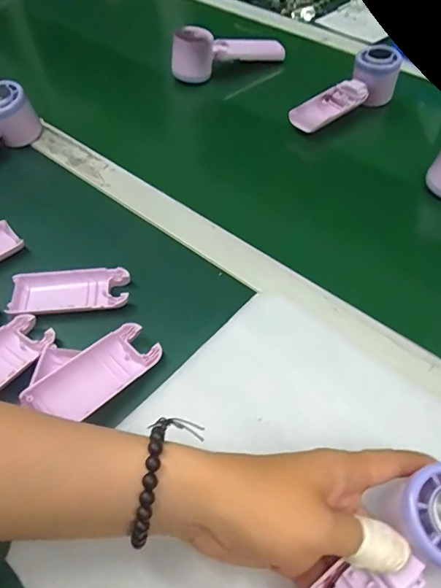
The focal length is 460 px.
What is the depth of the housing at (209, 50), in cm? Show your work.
Endpoints: (171, 55), (285, 55)
Real size: about 16.0 cm
Size in pixels = 285 - 171 = 114 px
Depth = focal length * real size / size in pixels = 460 * 16.0 / 114 = 64.6 cm
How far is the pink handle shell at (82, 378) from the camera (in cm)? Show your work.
Endpoints: (24, 406), (141, 328)
Real size: about 10.7 cm
Size in pixels = sqrt((141 - 24)^2 + (406 - 328)^2) = 141 px
Depth = focal length * real size / size in pixels = 460 * 10.7 / 141 = 34.9 cm
